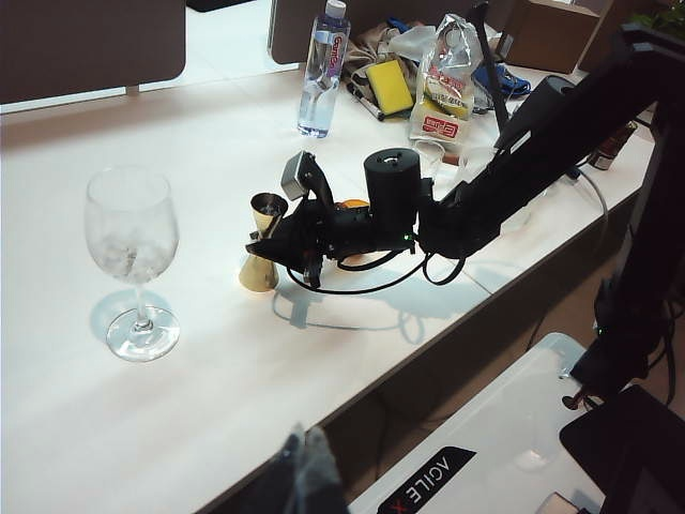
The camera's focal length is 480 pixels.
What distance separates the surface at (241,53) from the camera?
1127mm
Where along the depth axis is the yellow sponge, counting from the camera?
1034mm
